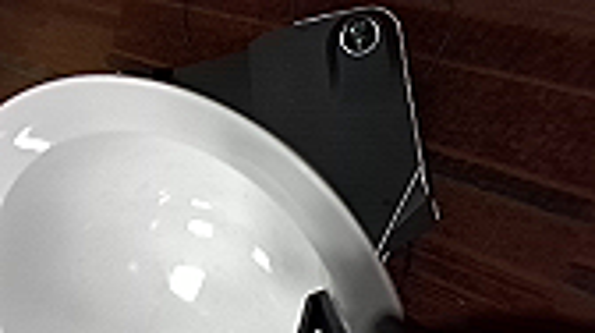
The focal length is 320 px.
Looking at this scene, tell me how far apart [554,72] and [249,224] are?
2.281 feet

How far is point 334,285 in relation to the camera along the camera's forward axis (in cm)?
11.4

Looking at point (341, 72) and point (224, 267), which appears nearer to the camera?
point (224, 267)

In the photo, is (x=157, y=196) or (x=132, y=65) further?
(x=132, y=65)

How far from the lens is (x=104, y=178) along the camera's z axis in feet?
0.518

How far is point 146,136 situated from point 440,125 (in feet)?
2.014

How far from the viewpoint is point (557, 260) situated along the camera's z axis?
0.571 metres

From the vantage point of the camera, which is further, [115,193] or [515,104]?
[515,104]

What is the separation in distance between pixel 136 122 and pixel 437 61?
0.662 m

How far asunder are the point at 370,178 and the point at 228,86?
0.271 metres

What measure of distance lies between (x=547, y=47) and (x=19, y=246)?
0.794 meters

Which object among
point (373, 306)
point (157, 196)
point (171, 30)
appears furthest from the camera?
point (171, 30)

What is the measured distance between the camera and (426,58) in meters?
0.660

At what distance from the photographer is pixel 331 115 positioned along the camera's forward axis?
42.9cm

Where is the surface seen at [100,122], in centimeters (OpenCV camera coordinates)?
(-8.3, -1.9, 13.5)

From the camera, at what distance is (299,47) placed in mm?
457

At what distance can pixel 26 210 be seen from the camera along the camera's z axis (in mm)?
149

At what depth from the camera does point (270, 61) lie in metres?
0.472

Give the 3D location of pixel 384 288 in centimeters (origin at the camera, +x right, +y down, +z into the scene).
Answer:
(2.8, 4.0, 10.4)

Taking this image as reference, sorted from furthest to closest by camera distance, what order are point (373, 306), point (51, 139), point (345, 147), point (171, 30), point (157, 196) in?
point (171, 30), point (345, 147), point (157, 196), point (51, 139), point (373, 306)

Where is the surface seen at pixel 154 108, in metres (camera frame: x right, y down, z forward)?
(-0.052, -0.021, 0.116)

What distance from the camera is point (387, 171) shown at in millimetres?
389

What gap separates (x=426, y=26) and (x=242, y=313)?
692 mm
